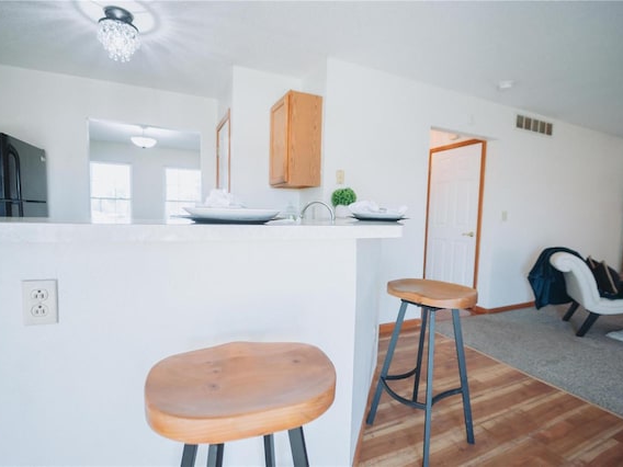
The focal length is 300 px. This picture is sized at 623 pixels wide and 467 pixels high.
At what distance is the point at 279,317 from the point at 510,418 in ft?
5.36

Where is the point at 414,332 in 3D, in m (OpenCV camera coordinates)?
(0.99, 0.96, 2.98)

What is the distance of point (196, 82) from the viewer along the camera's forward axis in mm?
3102

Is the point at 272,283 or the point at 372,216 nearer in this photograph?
the point at 272,283

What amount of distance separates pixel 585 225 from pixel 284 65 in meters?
4.85

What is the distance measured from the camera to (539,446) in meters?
1.56

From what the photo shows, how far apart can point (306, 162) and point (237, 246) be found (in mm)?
1833

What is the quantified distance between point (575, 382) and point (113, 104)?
469 cm

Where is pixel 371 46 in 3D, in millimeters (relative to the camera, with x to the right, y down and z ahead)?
(458, -1454, 2373)

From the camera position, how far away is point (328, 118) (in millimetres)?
2623

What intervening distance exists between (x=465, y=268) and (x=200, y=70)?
3.68 metres

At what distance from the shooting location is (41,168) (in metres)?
2.75

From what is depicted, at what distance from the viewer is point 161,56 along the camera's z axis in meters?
2.54

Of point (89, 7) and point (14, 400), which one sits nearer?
point (14, 400)

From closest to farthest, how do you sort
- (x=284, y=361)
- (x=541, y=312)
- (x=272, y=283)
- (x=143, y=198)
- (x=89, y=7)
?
(x=284, y=361), (x=272, y=283), (x=89, y=7), (x=541, y=312), (x=143, y=198)

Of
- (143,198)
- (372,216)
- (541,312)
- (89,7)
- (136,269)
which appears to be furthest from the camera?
(143,198)

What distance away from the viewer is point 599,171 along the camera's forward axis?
4.67 metres

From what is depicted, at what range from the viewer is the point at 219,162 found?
3552 mm

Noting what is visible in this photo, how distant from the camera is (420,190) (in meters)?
3.14

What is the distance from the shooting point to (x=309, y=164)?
8.76 feet

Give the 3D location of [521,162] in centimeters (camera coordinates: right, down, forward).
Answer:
(255, -86, 379)

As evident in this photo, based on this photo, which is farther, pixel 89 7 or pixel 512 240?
pixel 512 240

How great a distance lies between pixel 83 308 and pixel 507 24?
9.28 ft
